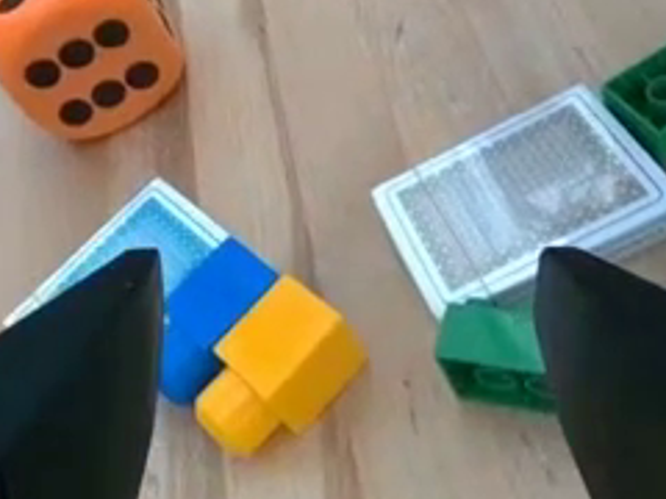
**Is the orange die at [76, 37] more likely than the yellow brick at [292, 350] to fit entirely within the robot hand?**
no

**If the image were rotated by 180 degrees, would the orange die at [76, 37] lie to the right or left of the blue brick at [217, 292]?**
right

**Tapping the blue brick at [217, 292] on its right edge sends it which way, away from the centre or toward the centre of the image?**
away from the centre

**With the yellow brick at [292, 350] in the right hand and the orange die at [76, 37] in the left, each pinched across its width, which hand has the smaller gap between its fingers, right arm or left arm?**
right arm

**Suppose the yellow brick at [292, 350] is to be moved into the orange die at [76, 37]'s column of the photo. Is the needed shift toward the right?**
no

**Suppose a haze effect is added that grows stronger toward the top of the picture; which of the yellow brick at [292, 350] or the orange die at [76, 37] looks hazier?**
the orange die

